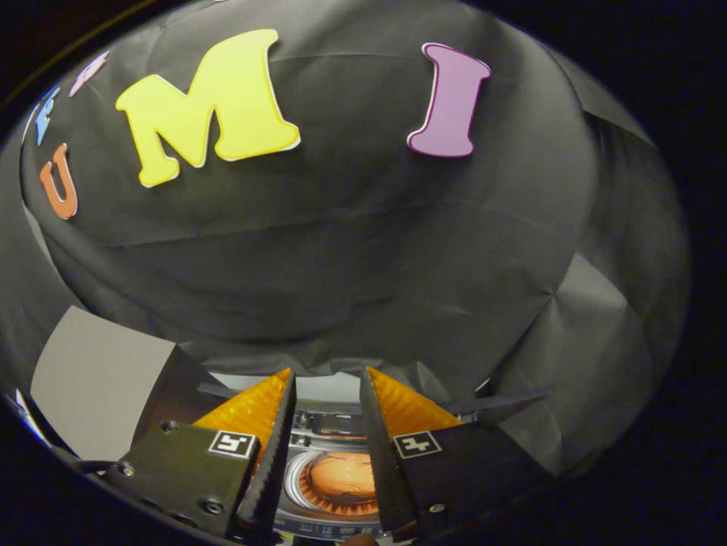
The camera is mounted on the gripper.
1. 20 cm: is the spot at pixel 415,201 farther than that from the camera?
Yep.
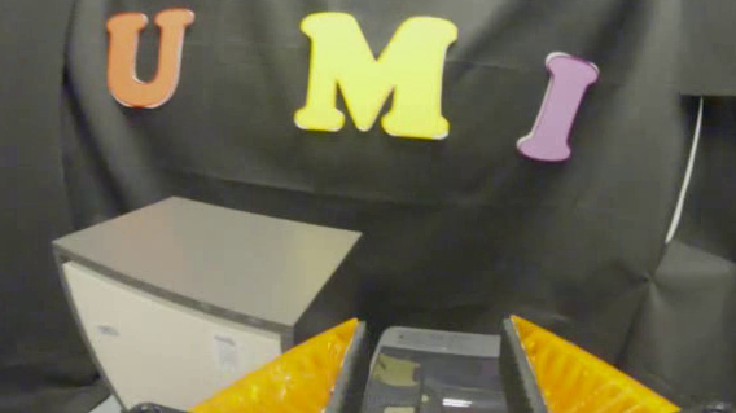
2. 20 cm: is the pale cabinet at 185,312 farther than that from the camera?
Yep.
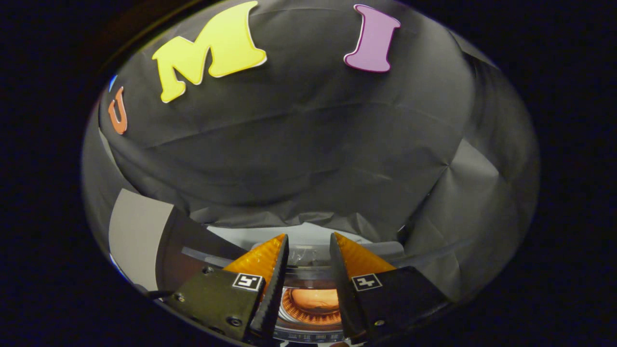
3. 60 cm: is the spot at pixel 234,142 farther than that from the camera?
Nope.
